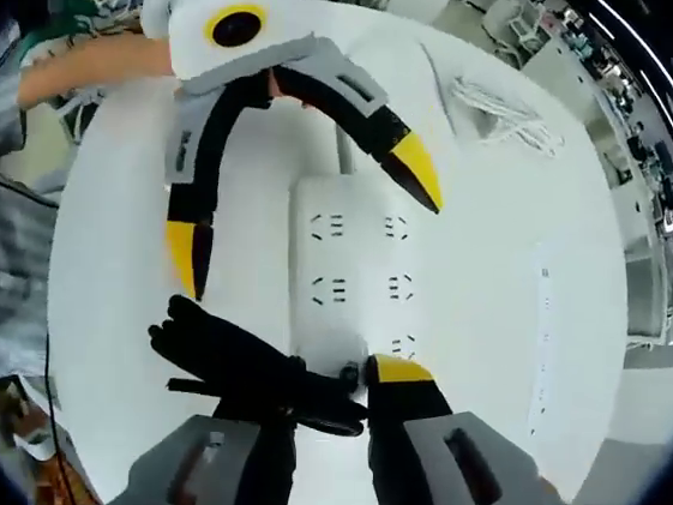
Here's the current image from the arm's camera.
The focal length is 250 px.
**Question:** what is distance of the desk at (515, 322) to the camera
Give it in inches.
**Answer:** 9.2

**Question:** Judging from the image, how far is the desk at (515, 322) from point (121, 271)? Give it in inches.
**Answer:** 16.2

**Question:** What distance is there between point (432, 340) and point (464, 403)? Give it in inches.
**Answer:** 3.5

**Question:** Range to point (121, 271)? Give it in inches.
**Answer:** 6.6

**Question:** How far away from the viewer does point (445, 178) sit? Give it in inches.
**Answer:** 9.9

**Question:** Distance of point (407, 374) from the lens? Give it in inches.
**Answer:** 3.6

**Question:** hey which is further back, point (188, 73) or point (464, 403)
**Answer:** point (464, 403)

